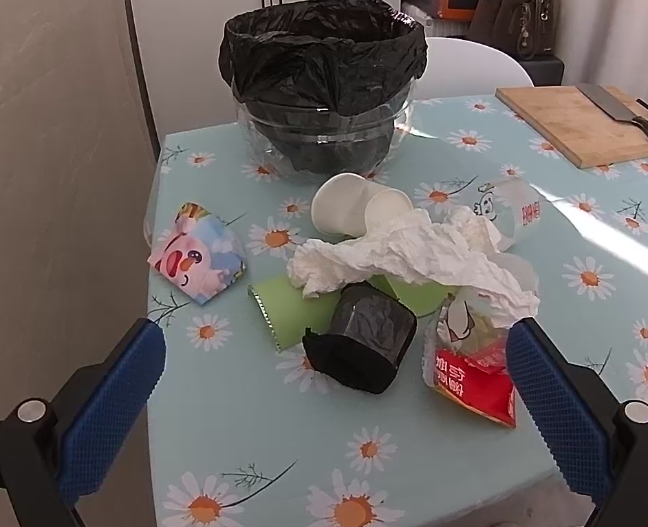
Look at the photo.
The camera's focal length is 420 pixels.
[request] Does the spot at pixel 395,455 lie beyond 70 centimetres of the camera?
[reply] nope
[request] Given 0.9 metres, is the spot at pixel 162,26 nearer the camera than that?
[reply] nope
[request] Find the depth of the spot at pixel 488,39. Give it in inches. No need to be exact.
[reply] Looks like 45 inches.
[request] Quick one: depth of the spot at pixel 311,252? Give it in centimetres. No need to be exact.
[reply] Roughly 35 centimetres from the viewpoint.
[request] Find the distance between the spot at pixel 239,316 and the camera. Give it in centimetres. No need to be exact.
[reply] I'd say 39 centimetres.
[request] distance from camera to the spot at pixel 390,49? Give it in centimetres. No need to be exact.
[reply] About 39 centimetres from the camera.
